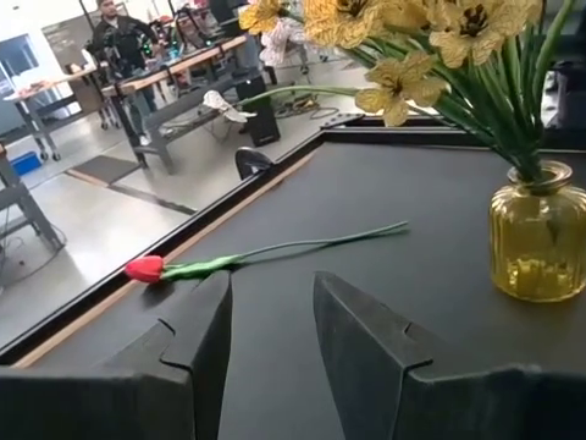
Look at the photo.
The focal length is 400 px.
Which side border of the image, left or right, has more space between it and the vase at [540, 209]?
left
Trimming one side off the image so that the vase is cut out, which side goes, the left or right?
right
